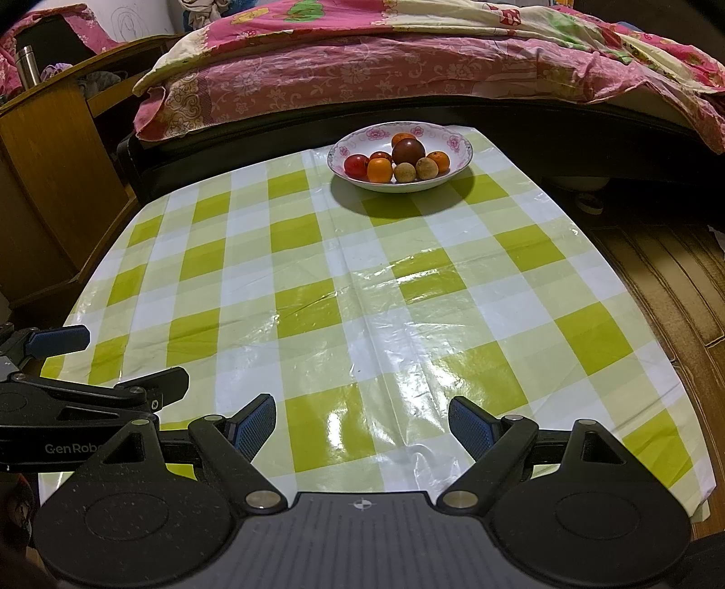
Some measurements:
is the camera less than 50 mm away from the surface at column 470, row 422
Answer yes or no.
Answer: no
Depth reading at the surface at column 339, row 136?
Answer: ~465 mm
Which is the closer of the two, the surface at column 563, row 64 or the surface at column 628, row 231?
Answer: the surface at column 563, row 64
